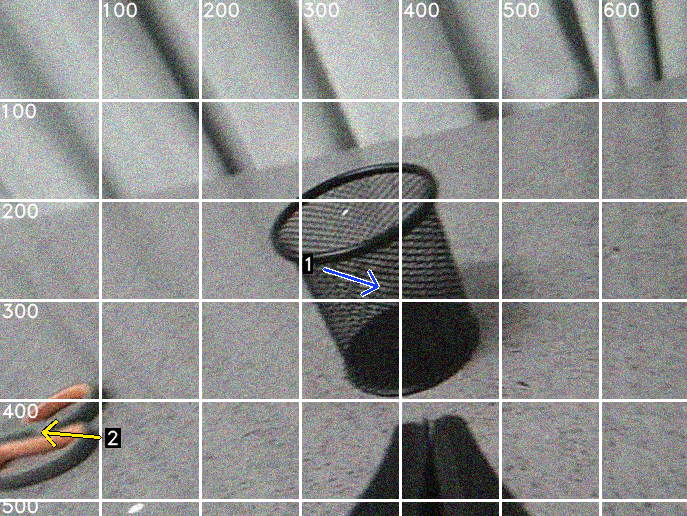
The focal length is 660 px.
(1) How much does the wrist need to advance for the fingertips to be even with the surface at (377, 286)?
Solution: 0.202 m.
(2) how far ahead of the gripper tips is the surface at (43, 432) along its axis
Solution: 0.257 m.
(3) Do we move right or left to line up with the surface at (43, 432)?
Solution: Left.
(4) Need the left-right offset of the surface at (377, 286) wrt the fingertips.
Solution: 0.025 m to the left.
